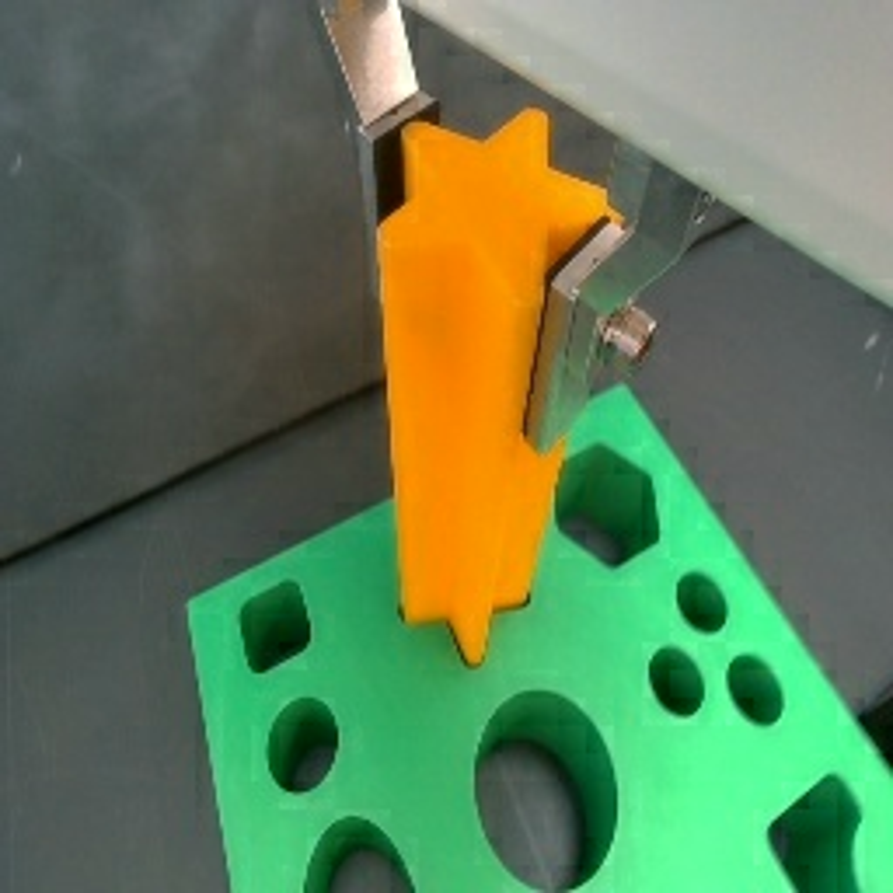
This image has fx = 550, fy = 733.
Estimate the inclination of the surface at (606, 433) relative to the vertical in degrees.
89°
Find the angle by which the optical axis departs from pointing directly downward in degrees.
38°
